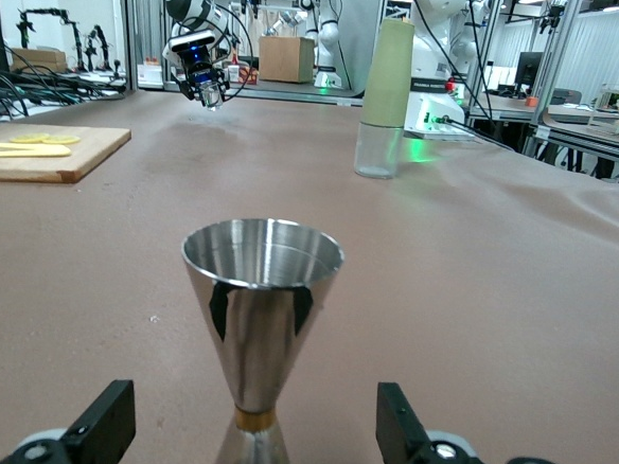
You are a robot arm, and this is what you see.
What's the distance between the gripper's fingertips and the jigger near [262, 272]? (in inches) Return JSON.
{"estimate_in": 2.2}
